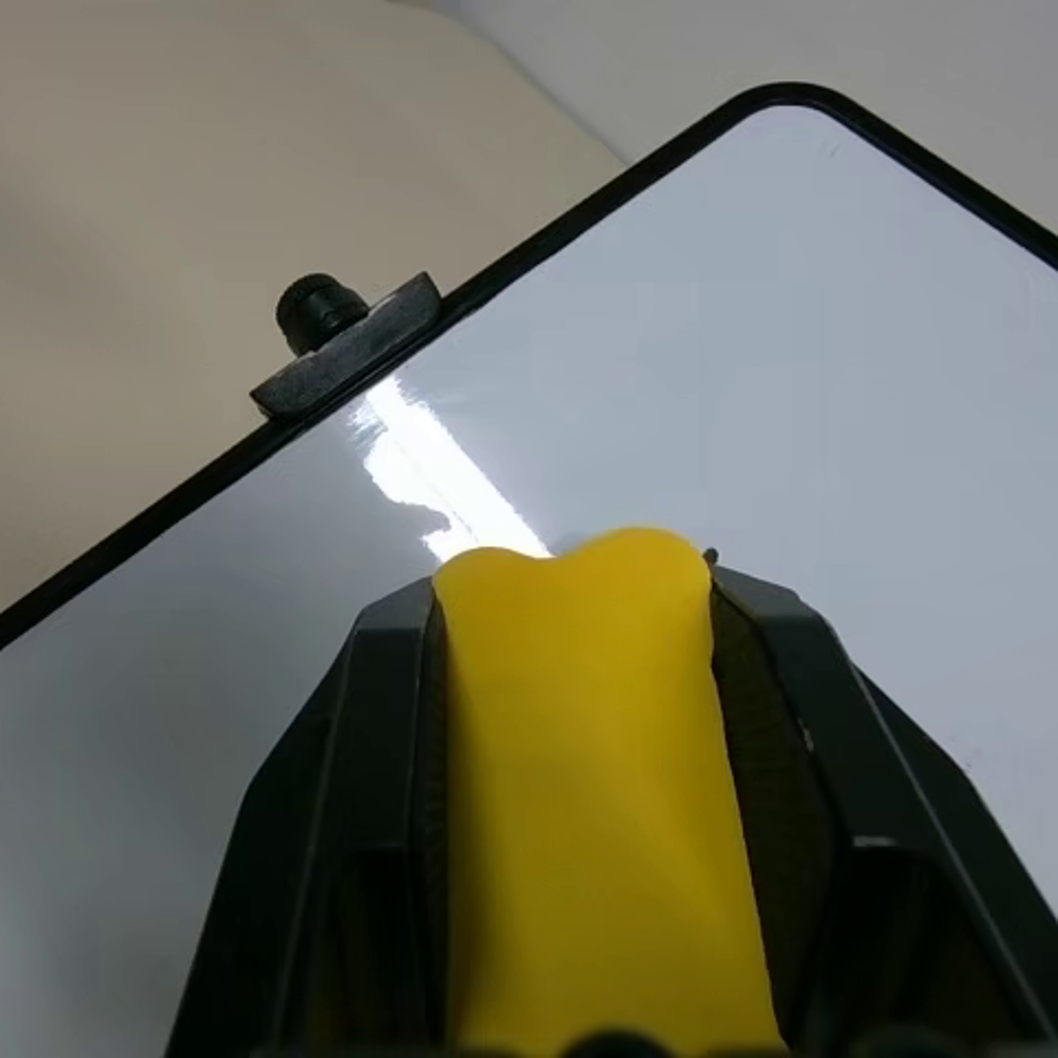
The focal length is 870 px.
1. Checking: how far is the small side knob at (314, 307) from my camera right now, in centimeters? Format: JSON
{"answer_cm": 13.0}
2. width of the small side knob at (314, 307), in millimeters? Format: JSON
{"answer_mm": 12}
